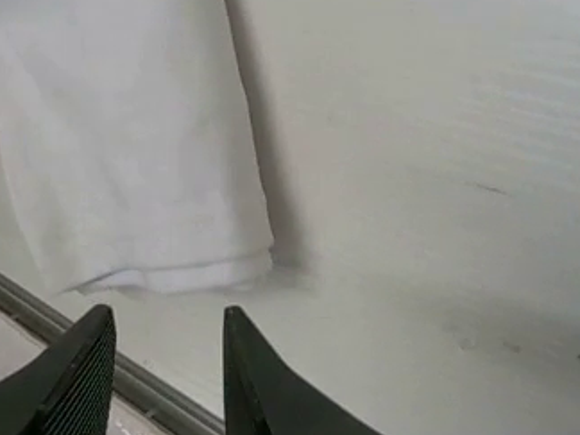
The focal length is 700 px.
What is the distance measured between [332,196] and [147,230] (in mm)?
76

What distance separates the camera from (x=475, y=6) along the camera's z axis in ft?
0.692

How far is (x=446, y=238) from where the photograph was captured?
238 millimetres

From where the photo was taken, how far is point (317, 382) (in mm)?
296

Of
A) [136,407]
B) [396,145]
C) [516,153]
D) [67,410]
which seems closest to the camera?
[67,410]

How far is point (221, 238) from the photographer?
264mm

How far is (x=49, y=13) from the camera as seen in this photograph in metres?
0.296

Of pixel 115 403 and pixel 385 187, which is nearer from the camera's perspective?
pixel 385 187

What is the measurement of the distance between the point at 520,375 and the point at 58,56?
0.222 meters

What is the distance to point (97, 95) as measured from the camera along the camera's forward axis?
285 millimetres

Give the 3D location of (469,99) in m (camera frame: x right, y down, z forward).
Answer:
(0.053, -0.035, 0.219)

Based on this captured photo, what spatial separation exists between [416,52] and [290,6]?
5.0 centimetres

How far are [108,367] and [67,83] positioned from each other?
200mm

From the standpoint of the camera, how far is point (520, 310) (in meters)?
0.229

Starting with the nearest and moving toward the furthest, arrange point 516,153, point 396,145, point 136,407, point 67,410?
point 67,410
point 516,153
point 396,145
point 136,407

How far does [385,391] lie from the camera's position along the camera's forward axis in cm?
27.4

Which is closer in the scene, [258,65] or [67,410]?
[67,410]

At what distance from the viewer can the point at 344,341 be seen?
28.0cm

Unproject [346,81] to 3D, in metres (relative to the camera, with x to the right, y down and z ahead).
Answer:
(0.018, -0.046, 0.245)

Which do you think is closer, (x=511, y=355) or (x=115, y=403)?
(x=511, y=355)

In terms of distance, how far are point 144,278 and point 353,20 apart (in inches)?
5.25

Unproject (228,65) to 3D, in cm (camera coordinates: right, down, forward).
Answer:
(-2.4, -5.7, 26.4)

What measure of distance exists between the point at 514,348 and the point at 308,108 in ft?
0.350
